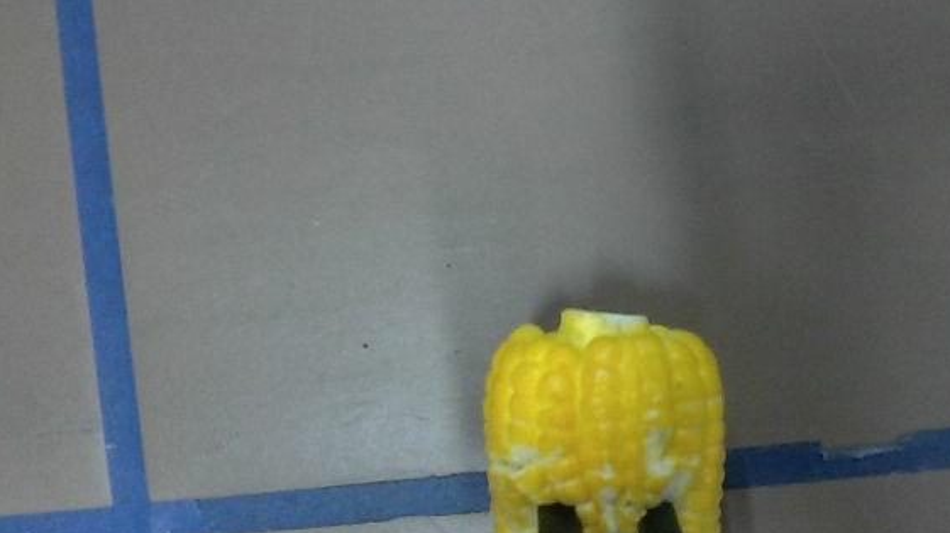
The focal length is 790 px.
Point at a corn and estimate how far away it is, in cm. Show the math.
Position in the image: (603, 405)
Edge pixels: (491, 492), (720, 492)
Size in pixels = 720 - 491 = 229 px
Actual size ≈ 4.8 cm
Distance from the camera = focal length · actual size / size in pixels = 790 · 4.8 / 229 = 16.6 cm
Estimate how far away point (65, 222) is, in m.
0.20
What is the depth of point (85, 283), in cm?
20.2
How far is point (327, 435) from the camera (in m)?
0.20
